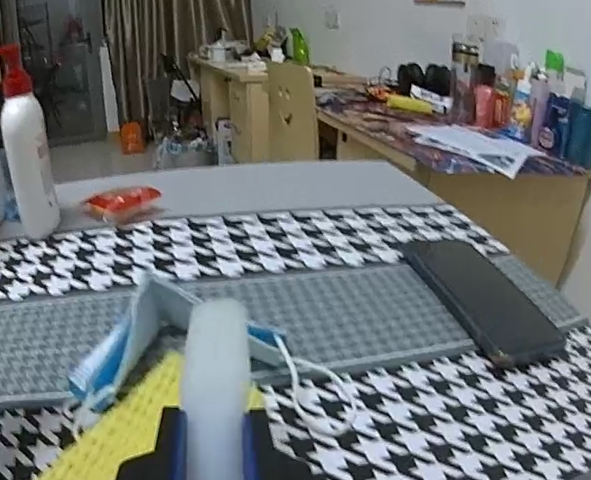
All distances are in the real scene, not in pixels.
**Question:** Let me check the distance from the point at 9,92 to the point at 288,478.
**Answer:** about 41.4cm

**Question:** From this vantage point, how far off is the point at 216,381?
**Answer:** about 12.2cm

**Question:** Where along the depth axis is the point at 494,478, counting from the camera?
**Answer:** about 19.5cm

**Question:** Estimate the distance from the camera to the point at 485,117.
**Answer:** about 107.3cm

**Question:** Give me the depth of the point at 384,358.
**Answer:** about 27.5cm

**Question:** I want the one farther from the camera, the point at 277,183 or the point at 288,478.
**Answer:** the point at 277,183

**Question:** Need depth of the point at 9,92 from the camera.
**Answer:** about 34.0cm

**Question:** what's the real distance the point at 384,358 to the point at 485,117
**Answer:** about 100.0cm

